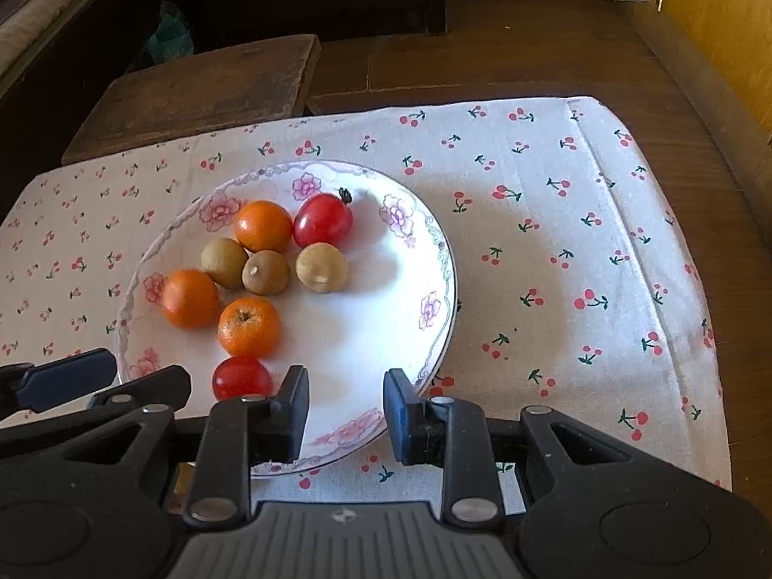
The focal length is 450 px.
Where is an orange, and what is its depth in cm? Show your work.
Location: (190, 297)
Opposite edges: (188, 269), (192, 329)
Size in the image = √((192 − 188)² + (329 − 269)²) = 60 px
True size ≈ 3.4 cm
Depth = focal length × true size ÷ size in the image = 450 × 3.4 ÷ 60 = 25.5 cm
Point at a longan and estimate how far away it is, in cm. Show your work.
Location: (320, 266)
Opposite edges: (295, 268), (348, 268)
Size in the image = 348 − 295 = 53 px
True size ≈ 2.8 cm
Depth = focal length × true size ÷ size in the image = 450 × 2.8 ÷ 53 = 23.8 cm
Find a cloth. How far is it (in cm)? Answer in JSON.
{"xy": [577, 248], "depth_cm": 23.1}
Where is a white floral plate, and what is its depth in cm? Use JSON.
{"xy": [399, 302], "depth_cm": 22.8}
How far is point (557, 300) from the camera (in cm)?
21.8
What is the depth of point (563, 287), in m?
0.221
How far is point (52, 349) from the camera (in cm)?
27.0
